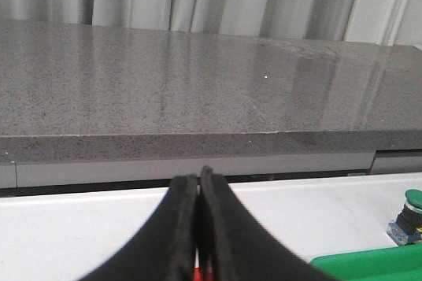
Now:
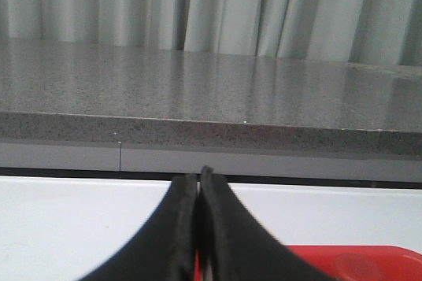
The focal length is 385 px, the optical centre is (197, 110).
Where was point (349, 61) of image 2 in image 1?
[259, 36]
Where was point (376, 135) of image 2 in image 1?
[273, 136]
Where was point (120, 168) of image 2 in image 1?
[17, 184]
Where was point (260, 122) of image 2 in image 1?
[164, 131]
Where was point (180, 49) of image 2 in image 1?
[88, 23]
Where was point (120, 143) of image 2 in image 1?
[13, 162]
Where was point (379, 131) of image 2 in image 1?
[276, 132]
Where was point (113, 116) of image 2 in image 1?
[3, 136]
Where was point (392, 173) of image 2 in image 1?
[287, 166]
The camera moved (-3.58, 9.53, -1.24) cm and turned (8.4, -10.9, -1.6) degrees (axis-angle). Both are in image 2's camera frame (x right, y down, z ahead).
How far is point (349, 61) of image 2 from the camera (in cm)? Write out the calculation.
Same point in image 1: (259, 36)
Lens distortion: small
With the camera's turn undone = (259, 36) rotated by (-8.4, 10.9, 1.6) degrees = (337, 94)
Disparity in y = 94 - 61 = 33 px
Pixels from centre = 94 - 110 = -16 px
Depth = (focal length * move down - pixels from centre * move ahead) / disparity = (385 * 9.53 - (-16) * (-1.24)) / 33 = (3669.05 - 19.84) / 33 = 3649.21 / 33 = 110.6 cm
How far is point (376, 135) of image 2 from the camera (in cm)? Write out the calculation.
Same point in image 1: (273, 136)
Lens distortion: small
With the camera's turn undone = (273, 136) rotated by (-8.4, 10.9, 1.6) degrees = (354, 201)
Disparity in y = 201 - 135 = 66 px
Pixels from centre = 201 - 110 = 91 px
Depth = (focal length * move down - pixels from centre * move ahead) / disparity = (385 * 9.53 - 91 * (-1.24)) / 66 = (3669.05 - (-112.84)) / 66 = 3781.89 / 66 = 57.3 cm
